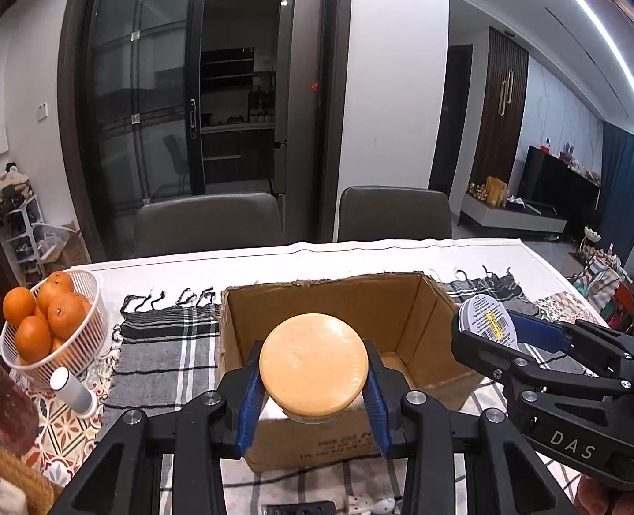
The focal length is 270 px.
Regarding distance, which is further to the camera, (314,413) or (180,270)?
(180,270)

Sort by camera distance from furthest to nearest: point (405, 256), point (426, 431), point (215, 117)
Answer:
point (215, 117), point (405, 256), point (426, 431)

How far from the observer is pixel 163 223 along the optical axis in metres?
0.57

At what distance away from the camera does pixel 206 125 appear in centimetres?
288.7

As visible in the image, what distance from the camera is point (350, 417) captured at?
0.16 m

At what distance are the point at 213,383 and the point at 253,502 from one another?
16.9cm

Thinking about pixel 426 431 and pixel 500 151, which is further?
pixel 500 151

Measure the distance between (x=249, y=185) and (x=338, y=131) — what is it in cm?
196.4

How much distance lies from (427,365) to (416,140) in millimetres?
1409

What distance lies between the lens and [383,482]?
8.51 inches

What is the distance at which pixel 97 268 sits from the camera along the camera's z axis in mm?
510

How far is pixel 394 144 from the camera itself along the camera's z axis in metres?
1.37

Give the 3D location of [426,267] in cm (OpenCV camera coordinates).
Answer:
(25.2, 2.0, 58.9)

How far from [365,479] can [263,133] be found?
329.4 centimetres

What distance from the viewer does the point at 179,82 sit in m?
1.03

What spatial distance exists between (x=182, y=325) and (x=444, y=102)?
3288 millimetres

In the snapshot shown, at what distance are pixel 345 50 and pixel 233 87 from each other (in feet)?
7.88

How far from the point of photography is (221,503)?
0.04m

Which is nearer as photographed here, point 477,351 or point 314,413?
point 314,413

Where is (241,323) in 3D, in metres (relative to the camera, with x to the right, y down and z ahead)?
(-0.082, 0.071, 0.280)

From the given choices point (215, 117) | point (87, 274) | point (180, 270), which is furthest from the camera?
point (215, 117)

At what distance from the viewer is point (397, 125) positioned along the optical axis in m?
1.31

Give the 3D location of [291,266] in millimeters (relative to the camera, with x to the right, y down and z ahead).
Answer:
(-54, 18, 562)
